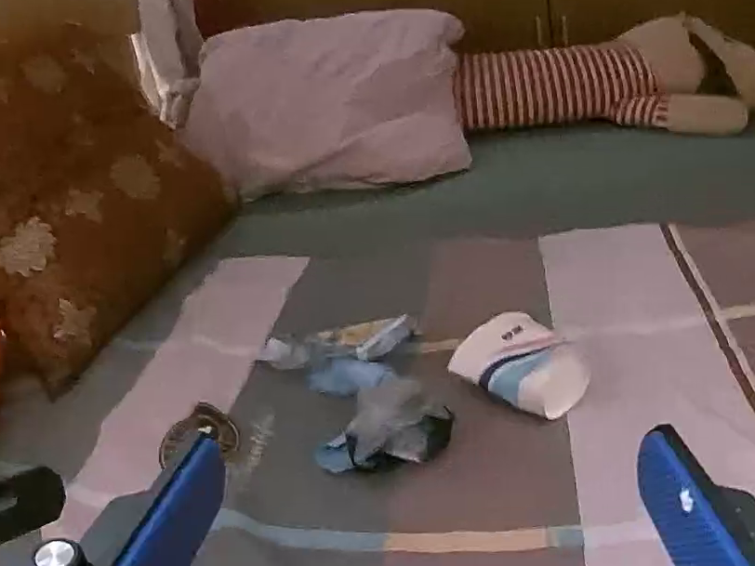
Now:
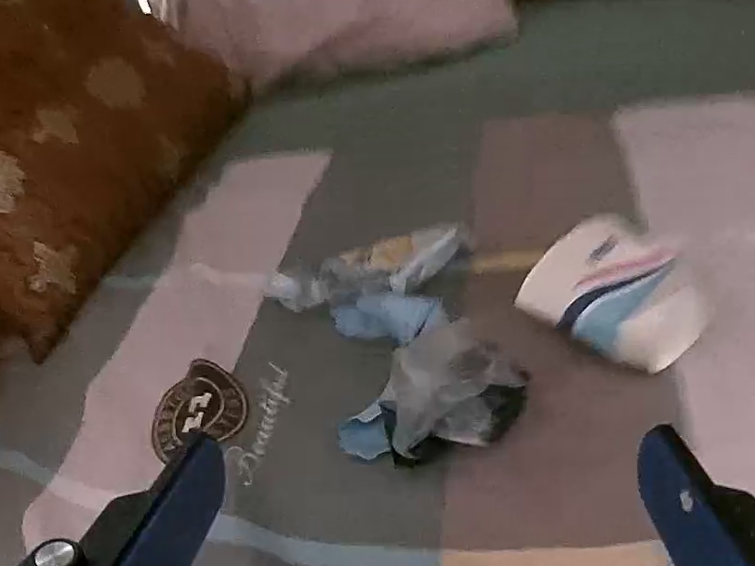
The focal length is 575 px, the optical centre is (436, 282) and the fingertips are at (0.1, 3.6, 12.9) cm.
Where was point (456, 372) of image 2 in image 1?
[402, 408]
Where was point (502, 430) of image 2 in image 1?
[435, 452]
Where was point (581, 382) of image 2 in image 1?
[495, 422]
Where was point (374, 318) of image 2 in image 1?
[343, 379]
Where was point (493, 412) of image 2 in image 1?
[427, 437]
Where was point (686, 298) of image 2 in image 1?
[572, 367]
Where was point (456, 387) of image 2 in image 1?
[401, 417]
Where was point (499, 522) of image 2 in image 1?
[433, 514]
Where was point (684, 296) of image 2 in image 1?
[571, 365]
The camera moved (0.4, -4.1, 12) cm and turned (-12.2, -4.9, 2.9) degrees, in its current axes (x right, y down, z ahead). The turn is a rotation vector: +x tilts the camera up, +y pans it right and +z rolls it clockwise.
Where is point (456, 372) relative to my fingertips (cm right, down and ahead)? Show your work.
Same point in image 1: (402, 408)
Lens distortion: small
With the camera's turn undone = (402, 408) rotated by (12.2, 4.9, -2.9) degrees = (455, 284)
Parallax in y = 284 - 372 = -88 px
Pixels from centre = 284 - 282 = 2 px
Depth = (focal length × move down - pixels from centre × move ahead) / parallax = (575 × (-4.1) - 2 × 12) / (-88) = (-2357.5 - 24) / (-88) = -2381.5 / (-88) = 27.1 cm
Right of the camera = (x - centre x) × depth / focal length = (456 - 436) × 27.1 / 575 = 0.9 cm
Down from the camera = (y - centre y) × depth / focal length = (372 - 282) × 27.1 / 575 = 4.2 cm
Offset = (right, down, depth) - fingertips = (0.9, 4.2, 27.1) - (0.1, 3.6, 12.9) = (0.8, 0.6, 14.2) cm
Between the fingers? no
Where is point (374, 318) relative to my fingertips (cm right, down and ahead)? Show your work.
Same point in image 1: (343, 379)
Lens distortion: small
With the camera's turn undone = (343, 379) rotated by (12.2, 4.9, -2.9) degrees = (396, 259)
Parallax in y = 259 - 318 = -59 px
Pixels from centre = 259 - 282 = -23 px
Depth = (focal length × move down - pixels from centre × move ahead) / parallax = (575 × (-4.1) - (-23) × 12) / (-59) = (-2357.5 - (-276)) / (-59) = -2081.5 / (-59) = 35.3 cm
Right of the camera = (x - centre x) × depth / focal length = (374 - 436) × 35.3 / 575 = -3.8 cm
Down from the camera = (y - centre y) × depth / focal length = (318 - 282) × 35.3 / 575 = 2.2 cm
Offset = (right, down, depth) - fingertips = (-3.8, 2.2, 35.3) - (0.1, 3.6, 12.9) = (-3.9, -1.4, 22.4) cm
Between the fingers? no
